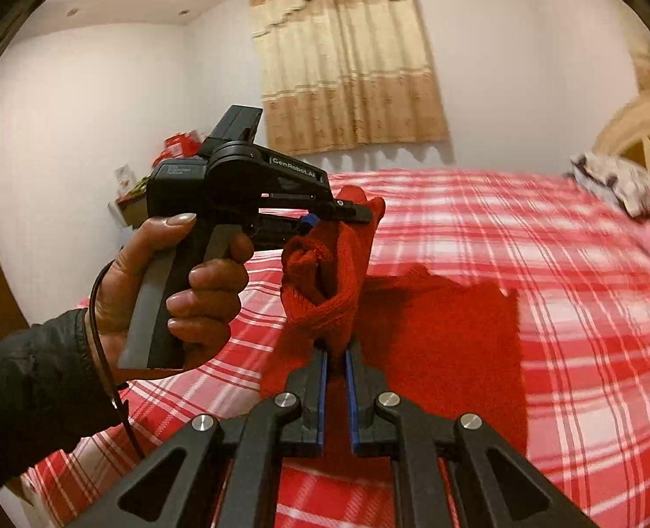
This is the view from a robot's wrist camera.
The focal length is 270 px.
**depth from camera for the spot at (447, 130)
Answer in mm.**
about 1681 millimeters

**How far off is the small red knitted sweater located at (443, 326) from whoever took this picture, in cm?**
about 26.1 centimeters

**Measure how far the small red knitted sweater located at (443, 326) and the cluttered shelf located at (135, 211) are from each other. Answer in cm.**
about 213.8 centimeters

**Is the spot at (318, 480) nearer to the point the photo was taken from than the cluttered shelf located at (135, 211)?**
yep

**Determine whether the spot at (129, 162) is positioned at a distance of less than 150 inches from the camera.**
yep

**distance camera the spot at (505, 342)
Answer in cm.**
about 22.2 centimeters

